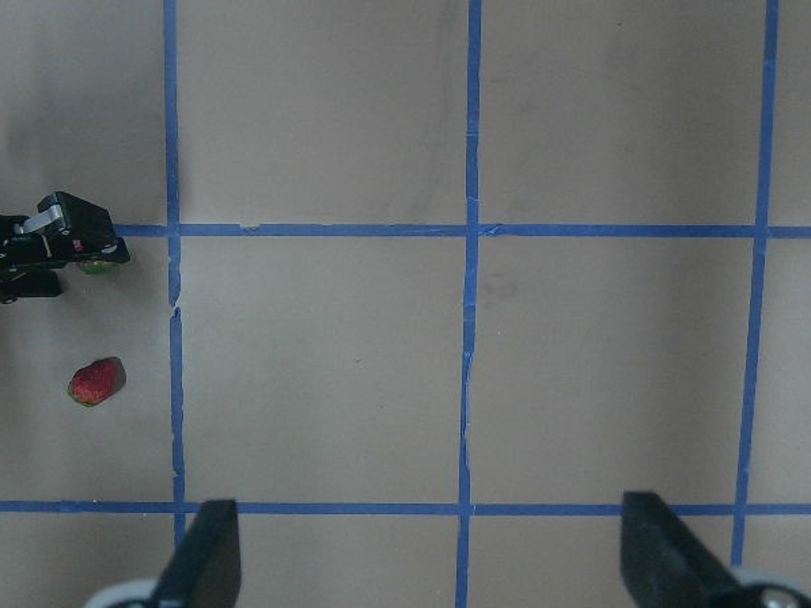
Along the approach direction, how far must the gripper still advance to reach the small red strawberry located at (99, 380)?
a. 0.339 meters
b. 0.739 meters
a
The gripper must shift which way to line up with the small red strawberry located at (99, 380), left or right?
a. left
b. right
a
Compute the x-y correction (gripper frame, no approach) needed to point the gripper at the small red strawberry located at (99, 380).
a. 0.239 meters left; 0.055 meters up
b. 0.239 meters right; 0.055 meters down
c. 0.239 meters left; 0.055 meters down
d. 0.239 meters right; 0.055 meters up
c
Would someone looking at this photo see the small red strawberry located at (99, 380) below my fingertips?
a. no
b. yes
a
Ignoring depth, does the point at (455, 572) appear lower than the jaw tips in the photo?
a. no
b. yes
b
